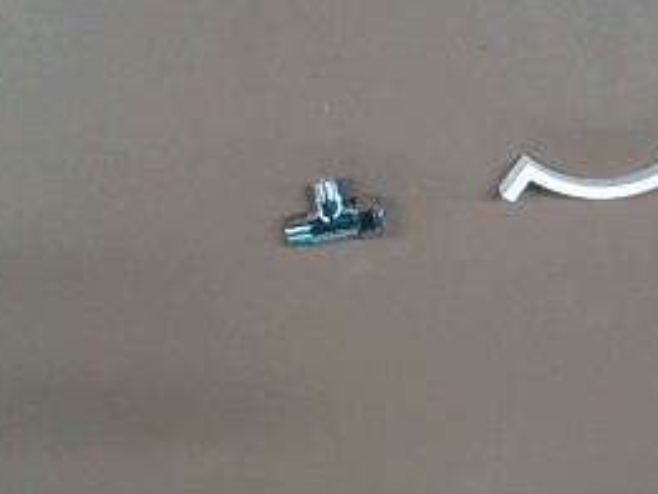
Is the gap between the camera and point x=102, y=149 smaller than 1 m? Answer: Yep.
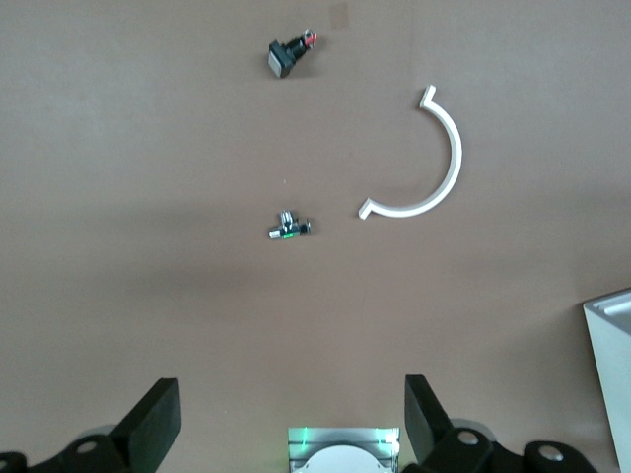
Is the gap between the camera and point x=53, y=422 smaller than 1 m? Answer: Yep.
